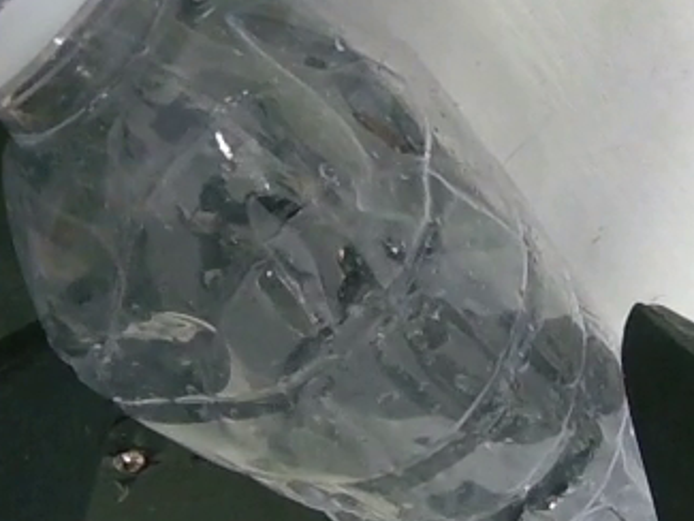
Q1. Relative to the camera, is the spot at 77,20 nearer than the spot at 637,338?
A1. Yes

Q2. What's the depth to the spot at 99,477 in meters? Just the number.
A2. 0.222

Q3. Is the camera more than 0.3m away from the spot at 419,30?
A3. No

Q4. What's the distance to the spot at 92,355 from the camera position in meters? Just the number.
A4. 0.104

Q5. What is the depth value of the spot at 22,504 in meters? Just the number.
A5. 0.111

